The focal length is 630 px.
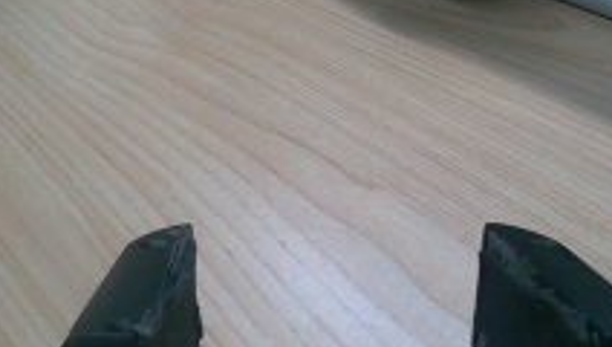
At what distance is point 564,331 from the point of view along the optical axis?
74 mm

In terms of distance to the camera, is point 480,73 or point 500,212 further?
point 480,73

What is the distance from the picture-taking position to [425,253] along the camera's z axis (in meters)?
0.184

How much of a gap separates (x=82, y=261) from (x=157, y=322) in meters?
0.152

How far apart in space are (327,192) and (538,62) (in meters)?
0.087

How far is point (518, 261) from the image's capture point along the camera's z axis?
88 mm

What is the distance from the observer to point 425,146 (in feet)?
0.692

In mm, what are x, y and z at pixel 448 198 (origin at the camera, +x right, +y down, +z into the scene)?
(44, 8, 195)

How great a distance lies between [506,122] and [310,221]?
7.2 centimetres

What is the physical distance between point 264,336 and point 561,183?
0.325 ft

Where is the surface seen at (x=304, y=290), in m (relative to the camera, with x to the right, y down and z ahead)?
(0.000, 0.035, 0.185)

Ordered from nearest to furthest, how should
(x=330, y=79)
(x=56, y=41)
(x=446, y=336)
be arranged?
(x=446, y=336) → (x=330, y=79) → (x=56, y=41)

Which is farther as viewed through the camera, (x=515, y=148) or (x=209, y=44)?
(x=209, y=44)

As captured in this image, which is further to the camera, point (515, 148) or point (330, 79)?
point (330, 79)

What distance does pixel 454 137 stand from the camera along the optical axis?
210 millimetres

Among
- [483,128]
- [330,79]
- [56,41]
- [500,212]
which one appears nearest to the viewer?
[500,212]

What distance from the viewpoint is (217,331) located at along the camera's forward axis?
0.597 ft

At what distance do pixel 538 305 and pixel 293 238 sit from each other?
12.3 cm

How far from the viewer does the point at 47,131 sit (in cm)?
26.3

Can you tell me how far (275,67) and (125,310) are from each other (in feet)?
0.627

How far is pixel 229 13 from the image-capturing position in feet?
0.943

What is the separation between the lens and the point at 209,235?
206 mm

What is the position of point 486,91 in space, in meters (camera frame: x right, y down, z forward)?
(0.062, -0.028, 0.221)
